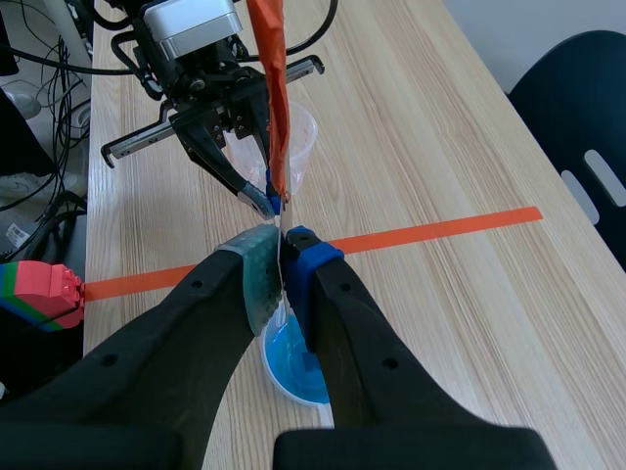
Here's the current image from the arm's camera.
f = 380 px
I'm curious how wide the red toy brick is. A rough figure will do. 5 cm
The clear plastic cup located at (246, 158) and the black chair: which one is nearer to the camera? the clear plastic cup
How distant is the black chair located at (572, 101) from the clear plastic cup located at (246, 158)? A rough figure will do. 55 cm
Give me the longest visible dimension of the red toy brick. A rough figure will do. 7 cm
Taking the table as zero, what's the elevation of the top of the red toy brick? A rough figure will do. 5 cm
